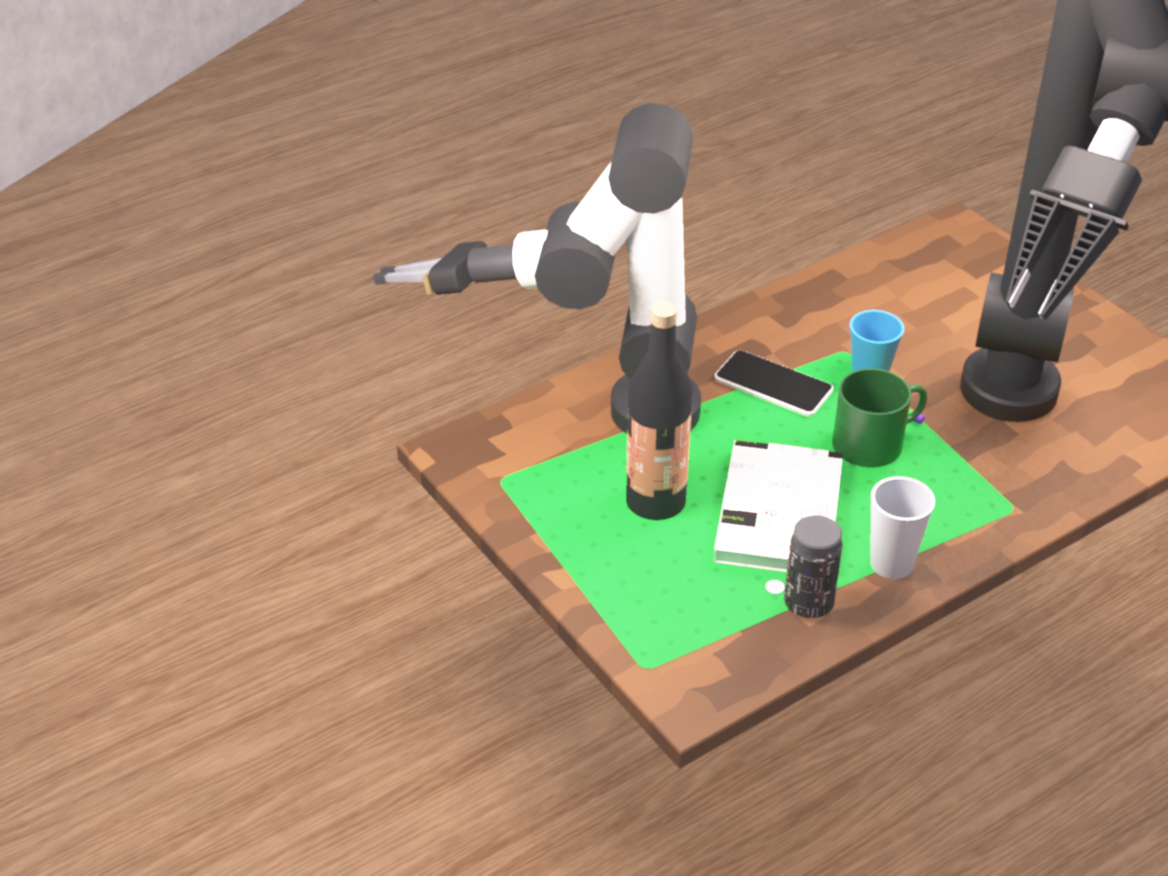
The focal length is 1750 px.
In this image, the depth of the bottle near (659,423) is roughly 2.06 meters.
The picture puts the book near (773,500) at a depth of 2.16 meters.
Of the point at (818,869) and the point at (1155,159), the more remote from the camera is the point at (1155,159).
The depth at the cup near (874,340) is 2.39 meters.
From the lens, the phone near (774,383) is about 2.36 meters away.
